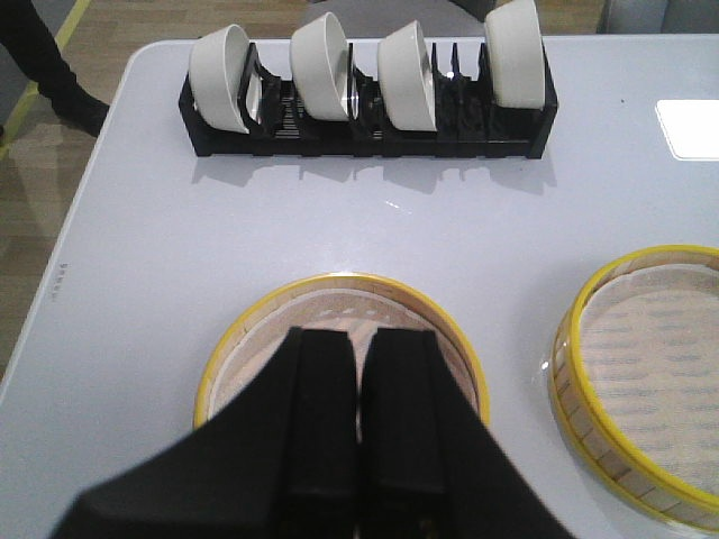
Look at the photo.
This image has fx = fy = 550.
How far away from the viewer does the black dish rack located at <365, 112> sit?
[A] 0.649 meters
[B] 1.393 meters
A
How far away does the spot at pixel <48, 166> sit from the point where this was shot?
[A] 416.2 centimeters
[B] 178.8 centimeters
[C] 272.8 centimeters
B
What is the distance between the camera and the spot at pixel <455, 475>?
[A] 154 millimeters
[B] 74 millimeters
B
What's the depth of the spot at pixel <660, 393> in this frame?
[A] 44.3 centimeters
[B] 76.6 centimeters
A
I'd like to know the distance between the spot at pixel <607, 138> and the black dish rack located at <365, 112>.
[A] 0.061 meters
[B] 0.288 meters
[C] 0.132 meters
B
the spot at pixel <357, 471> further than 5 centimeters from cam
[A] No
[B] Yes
B
